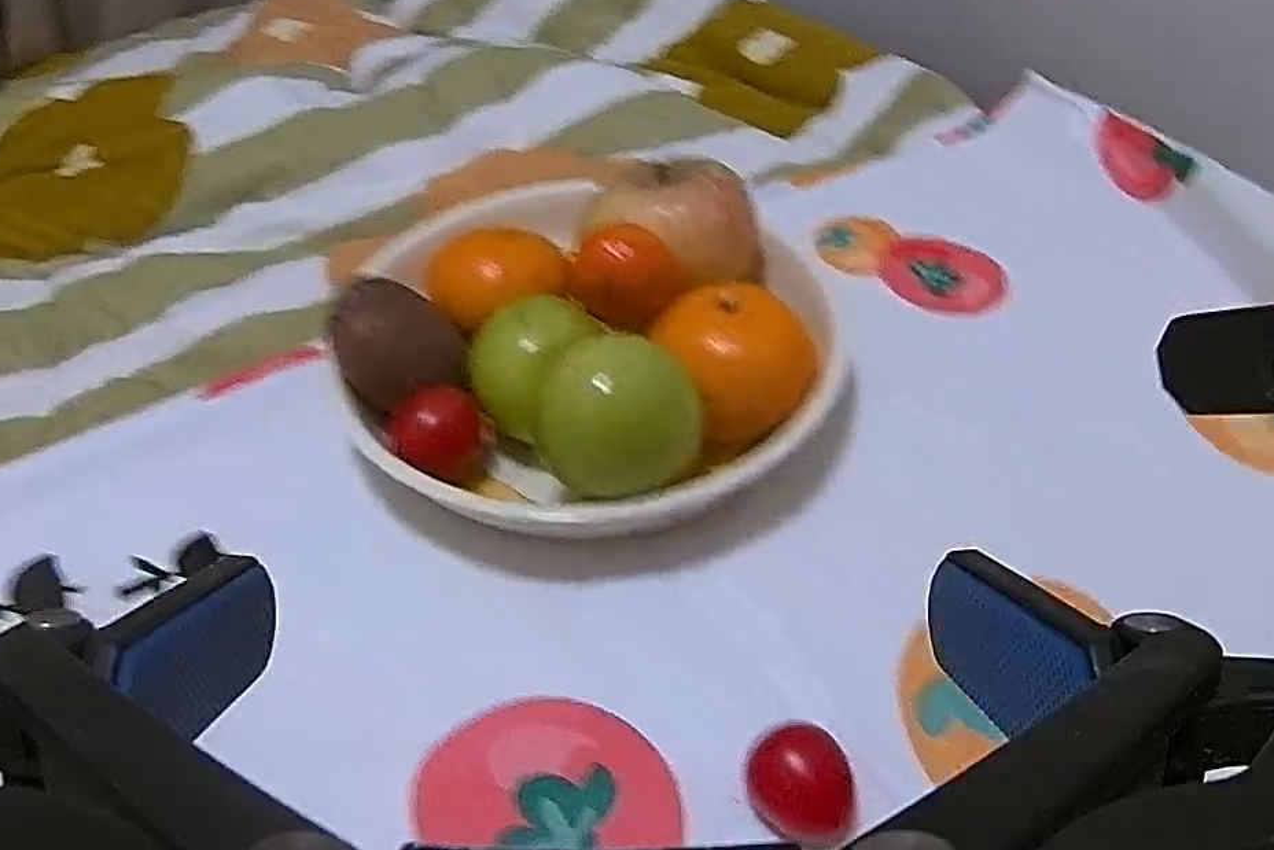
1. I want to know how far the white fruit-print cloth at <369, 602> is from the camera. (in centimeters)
About 33.3 cm
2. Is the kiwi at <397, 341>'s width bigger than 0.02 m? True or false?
True
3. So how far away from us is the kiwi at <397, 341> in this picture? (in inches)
About 14.2 in
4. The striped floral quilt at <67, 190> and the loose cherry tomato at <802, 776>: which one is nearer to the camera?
The loose cherry tomato
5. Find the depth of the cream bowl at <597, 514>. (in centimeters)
About 31.4 cm
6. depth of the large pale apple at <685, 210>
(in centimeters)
About 39.0 cm
